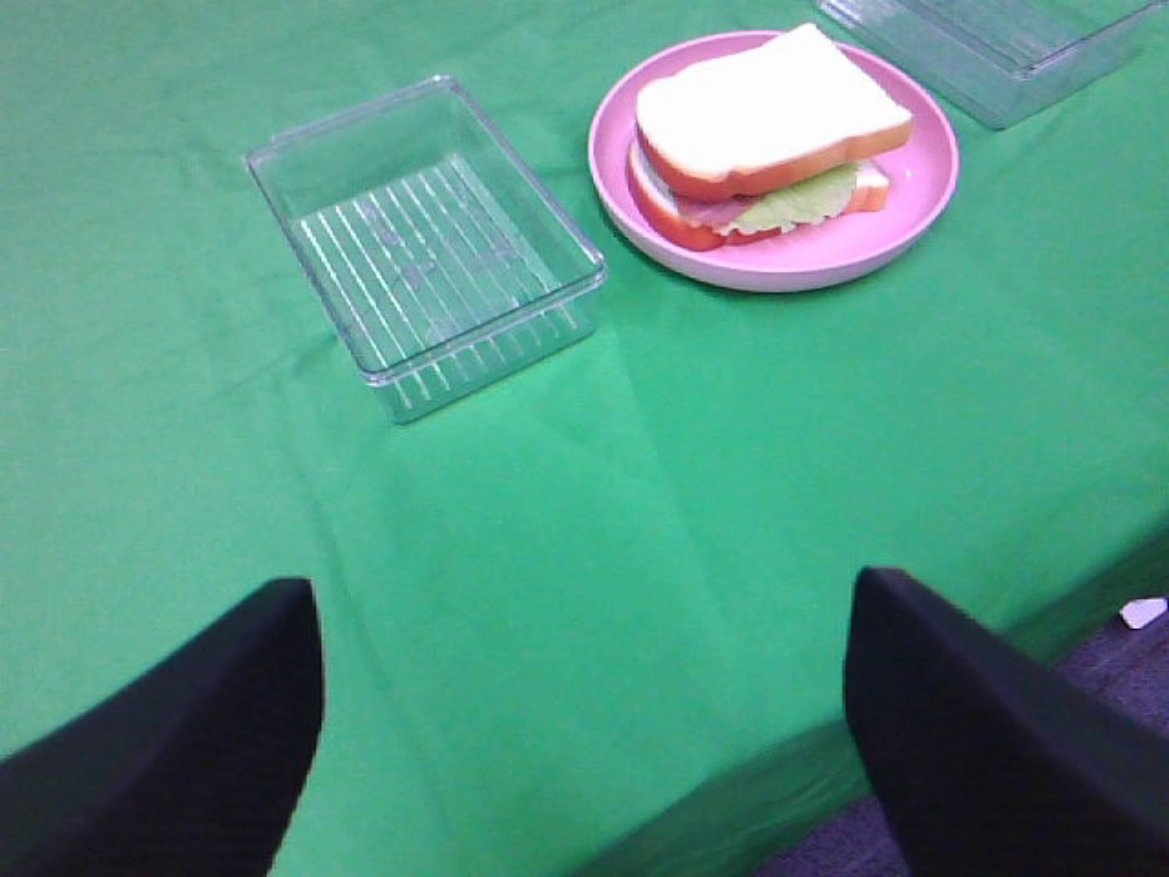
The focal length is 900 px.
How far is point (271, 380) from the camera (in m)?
0.480
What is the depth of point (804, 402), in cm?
45.7
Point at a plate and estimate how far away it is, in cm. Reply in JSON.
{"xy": [813, 256], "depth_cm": 50.7}
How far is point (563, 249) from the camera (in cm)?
48.4
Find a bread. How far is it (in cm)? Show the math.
Pixel: (744, 123)
Edges: (649, 157), (871, 78)
Size in the image = √((871 - 649)² + (157 - 78)²) = 236 px
Actual size ≈ 13.5 cm
Depth = focal length · actual size / size in the image = 900 · 13.5 / 236 = 51.5 cm
